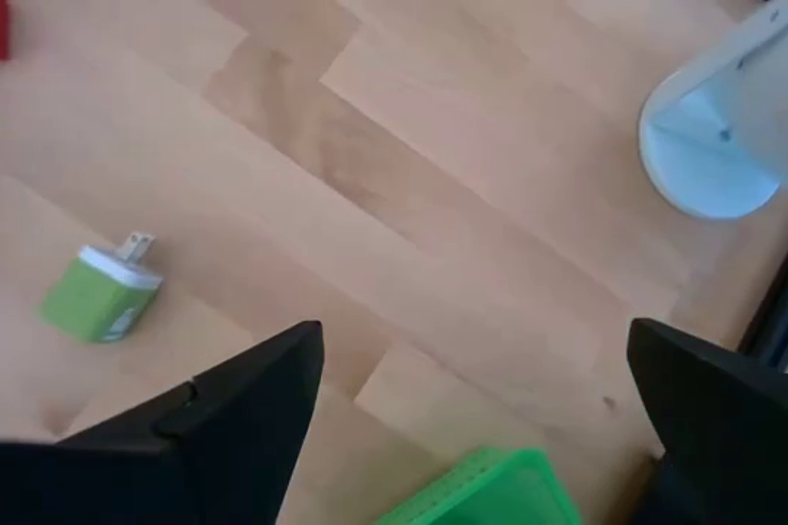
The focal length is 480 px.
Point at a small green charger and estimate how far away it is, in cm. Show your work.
Location: (101, 296)
Endpoints: (72, 334), (146, 234)
Span in pixels = sqrt((146 - 72)^2 + (334 - 234)^2) = 124 px
True span: about 6.0 cm
Depth = focal length * true span / span in pixels = 480 * 6.0 / 124 = 23.2 cm
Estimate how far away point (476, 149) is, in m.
0.29
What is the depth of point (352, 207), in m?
0.28
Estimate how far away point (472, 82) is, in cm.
29.6
